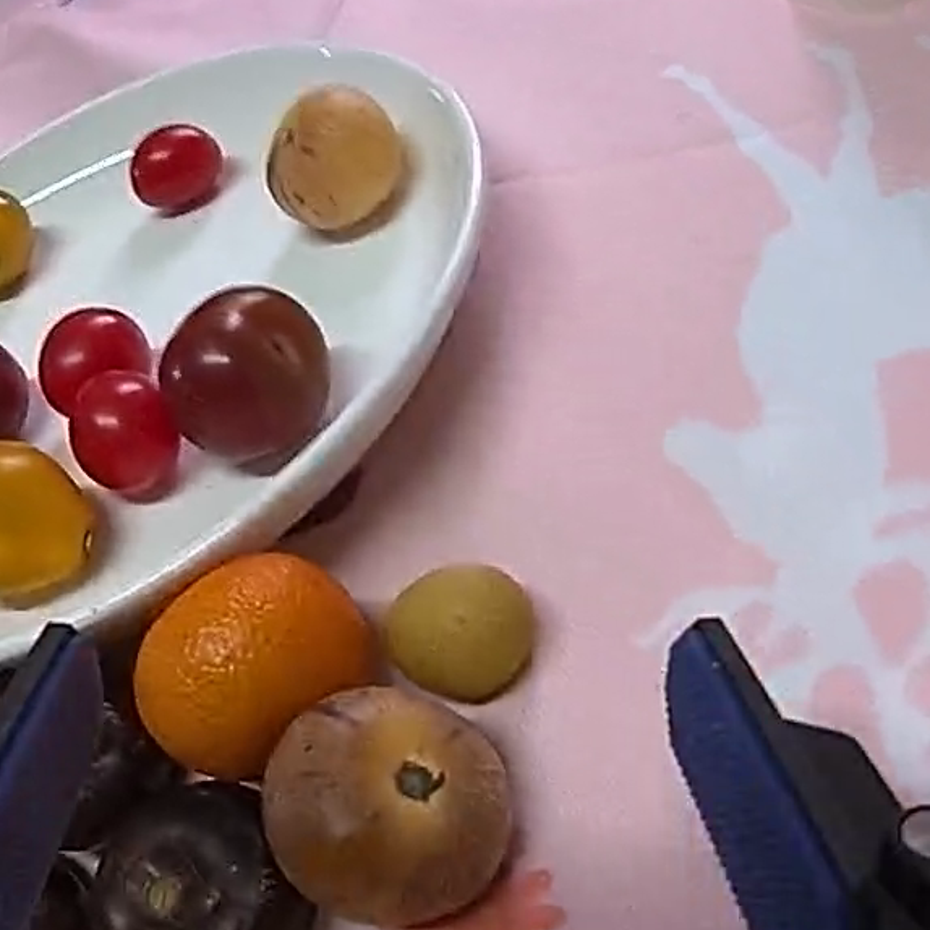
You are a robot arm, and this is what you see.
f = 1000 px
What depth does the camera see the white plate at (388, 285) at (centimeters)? Looks like 27.0 centimeters.
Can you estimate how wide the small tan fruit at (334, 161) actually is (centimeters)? About 3.9 centimeters.
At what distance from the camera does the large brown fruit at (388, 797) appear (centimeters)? Its depth is about 14.7 centimeters.
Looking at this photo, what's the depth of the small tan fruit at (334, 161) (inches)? It's 10.8 inches away.
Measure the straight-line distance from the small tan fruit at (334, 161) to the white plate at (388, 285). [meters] Looks like 0.039 meters.
